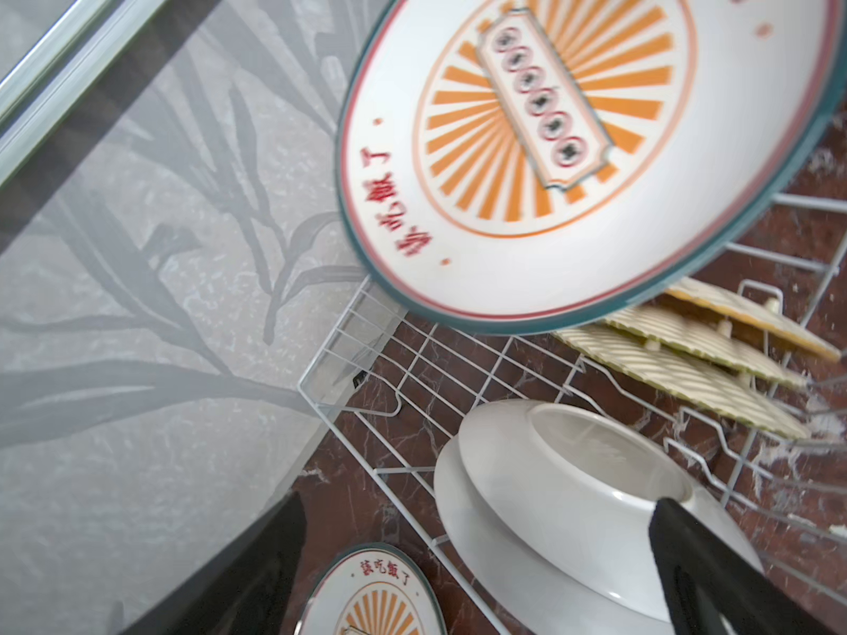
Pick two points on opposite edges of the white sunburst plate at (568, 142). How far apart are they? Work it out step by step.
True size ≈ 18.3 cm
Edge pixels: (337, 166), (798, 166)
Size in the image = 798 − 337 = 461 px
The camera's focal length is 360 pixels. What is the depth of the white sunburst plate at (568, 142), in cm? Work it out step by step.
Distance from the camera = focal length × true size / size in the image = 360 × 18.3 / 461 = 14.3 cm
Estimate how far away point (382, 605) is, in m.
0.373
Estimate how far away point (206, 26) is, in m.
0.323
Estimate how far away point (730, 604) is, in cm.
6.6
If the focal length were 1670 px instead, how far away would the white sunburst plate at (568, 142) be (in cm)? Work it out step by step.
Distance from the camera = focal length × true size / size in the image = 1670 × 18.3 / 461 = 66.3 cm
